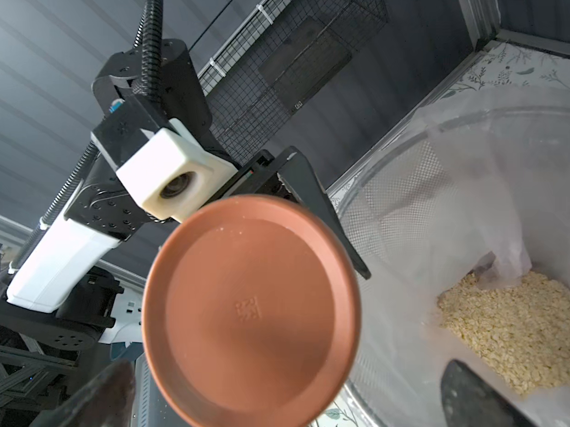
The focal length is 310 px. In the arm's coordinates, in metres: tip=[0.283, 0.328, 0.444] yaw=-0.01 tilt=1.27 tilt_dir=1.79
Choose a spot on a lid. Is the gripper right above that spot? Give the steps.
Lid: pixel (250, 300)
Where the gripper would land: (297, 379)
Offset right in the picture ~ -0.005 m
Offset up in the picture ~ 0.019 m
Picture right, in the arm's axes = (cos(yaw), sin(yaw)) = (cos(-0.01), sin(-0.01)) = (1.000, -0.010)
Picture up, in the arm's axes = (-sin(yaw), cos(yaw)) = (0.010, 1.000)
Move = offset right * picture right + offset up * picture up = -0.005 * (1.000, -0.010) + 0.019 * (0.010, 1.000) = (-0.005, 0.019) m
New position = tip + move = (0.283, 0.328) + (-0.005, 0.019) = (0.278, 0.347) m
Length of the move = sqrt((-0.005)**2 + 0.019**2) = 0.01965 m
Lined up (within 0.02 m)? 0.01965 < 0.02, so yes
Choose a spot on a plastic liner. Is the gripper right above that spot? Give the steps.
Plastic liner: pixel (516, 178)
Where the gripper would land: (297, 379)
Offset right in the picture ~ 0.107 m
Offset up in the picture ~ 0.173 m
Picture right, in the arm's axes = (cos(yaw), sin(yaw)) = (cos(-0.01), sin(-0.01)) = (1.000, -0.010)
Picture up, in the arm's axes = (-sin(yaw), cos(yaw)) = (0.010, 1.000)
Move = offset right * picture right + offset up * picture up = 0.107 * (1.000, -0.010) + 0.173 * (0.010, 1.000) = (0.109, 0.172) m
New position = tip + move = (0.283, 0.328) + (0.109, 0.172) = (0.392, 0.500) m
Length of the move = sqrt(0.109**2 + 0.172**2) = 0.204 m
Lined up (within 0.02 m)? 0.204 >= 0.02, so no
